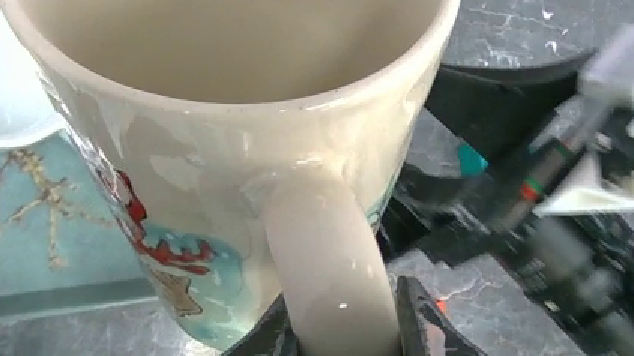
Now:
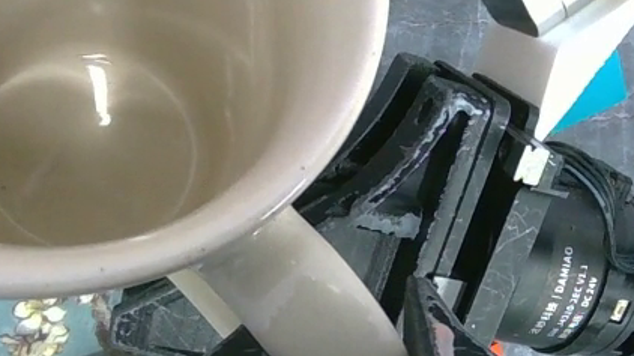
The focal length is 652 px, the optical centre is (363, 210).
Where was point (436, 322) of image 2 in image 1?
on the gripper
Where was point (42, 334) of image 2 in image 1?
hidden
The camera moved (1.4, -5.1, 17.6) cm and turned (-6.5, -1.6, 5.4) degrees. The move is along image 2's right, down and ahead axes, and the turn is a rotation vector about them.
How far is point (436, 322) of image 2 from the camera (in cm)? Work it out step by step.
Match in image 1: it moves with the camera, so can't triangulate
Estimated depth ≈ 11.4 cm
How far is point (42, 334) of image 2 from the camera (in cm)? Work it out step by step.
Match in image 1: hidden, so can't triangulate
Estimated depth ≈ 21.4 cm
